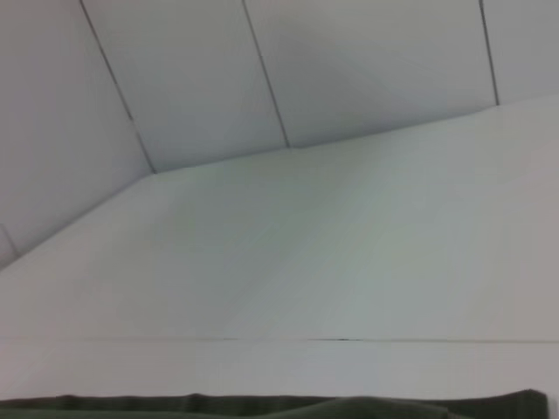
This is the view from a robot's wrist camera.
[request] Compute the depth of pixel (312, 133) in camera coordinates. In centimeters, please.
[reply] 104.7 centimeters
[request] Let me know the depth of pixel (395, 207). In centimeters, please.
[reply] 65.2 centimeters
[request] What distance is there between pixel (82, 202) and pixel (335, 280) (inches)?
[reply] 30.4 inches
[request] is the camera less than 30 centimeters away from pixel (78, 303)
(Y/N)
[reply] N
